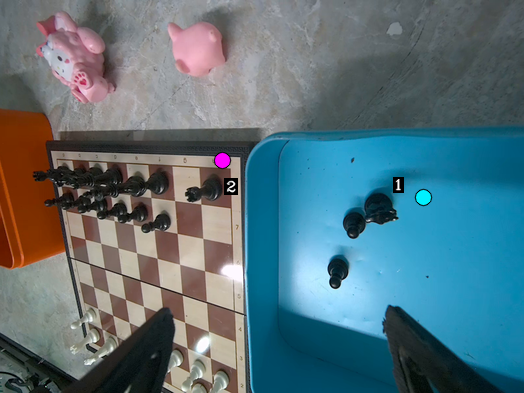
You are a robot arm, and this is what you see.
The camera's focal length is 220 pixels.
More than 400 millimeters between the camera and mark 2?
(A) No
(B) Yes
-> (A) No
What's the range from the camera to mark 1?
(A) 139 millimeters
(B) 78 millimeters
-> (A) 139 millimeters
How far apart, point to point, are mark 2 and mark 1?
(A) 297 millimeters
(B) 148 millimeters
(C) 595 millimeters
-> (B) 148 millimeters
